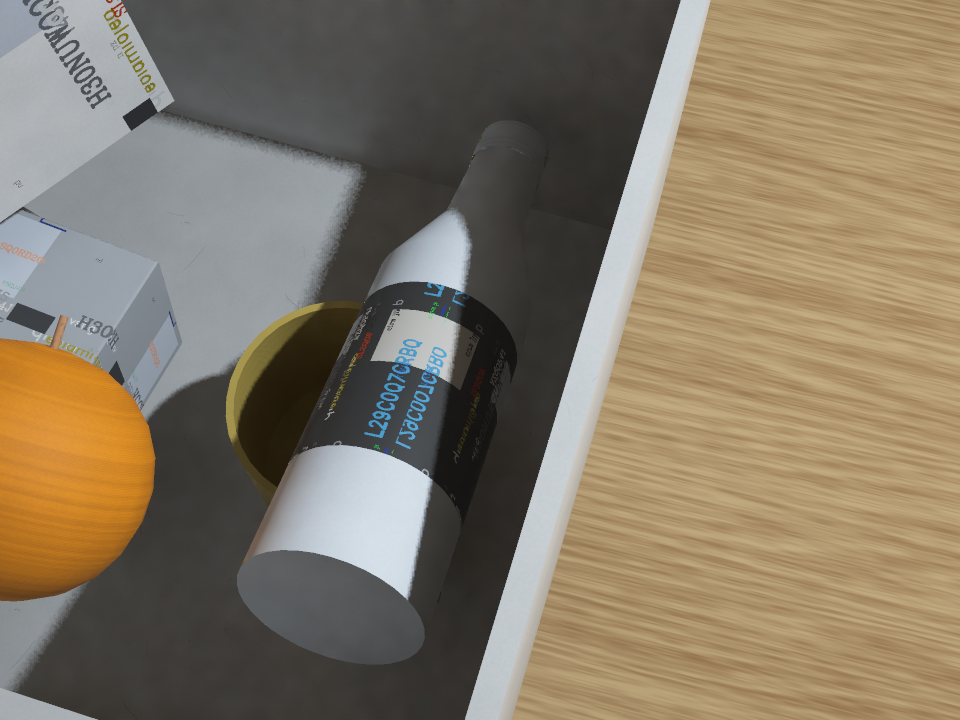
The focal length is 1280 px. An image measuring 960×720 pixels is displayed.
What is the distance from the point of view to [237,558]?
1.803 ft

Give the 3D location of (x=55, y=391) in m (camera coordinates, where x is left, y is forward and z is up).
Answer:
(0.120, 0.359, -0.009)

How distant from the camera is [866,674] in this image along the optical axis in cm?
53.3

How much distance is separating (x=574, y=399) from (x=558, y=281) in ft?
0.846

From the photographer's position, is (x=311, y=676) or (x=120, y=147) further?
(x=120, y=147)

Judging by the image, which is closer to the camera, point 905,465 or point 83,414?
point 83,414

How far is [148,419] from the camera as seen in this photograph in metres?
0.574

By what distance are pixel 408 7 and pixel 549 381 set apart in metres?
0.179

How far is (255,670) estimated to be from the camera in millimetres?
532

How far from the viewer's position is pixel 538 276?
23.59 inches

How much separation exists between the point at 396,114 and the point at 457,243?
0.458ft

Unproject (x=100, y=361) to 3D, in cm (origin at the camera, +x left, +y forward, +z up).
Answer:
(13.2, 44.3, -0.1)

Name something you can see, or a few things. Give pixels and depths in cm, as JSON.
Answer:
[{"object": "bottle", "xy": [403, 425], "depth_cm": 39.8}]

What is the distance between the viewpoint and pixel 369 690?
20.81 inches

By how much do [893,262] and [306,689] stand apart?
0.333 metres

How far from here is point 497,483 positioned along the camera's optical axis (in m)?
0.561

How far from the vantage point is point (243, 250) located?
0.605m

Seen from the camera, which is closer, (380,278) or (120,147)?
(380,278)
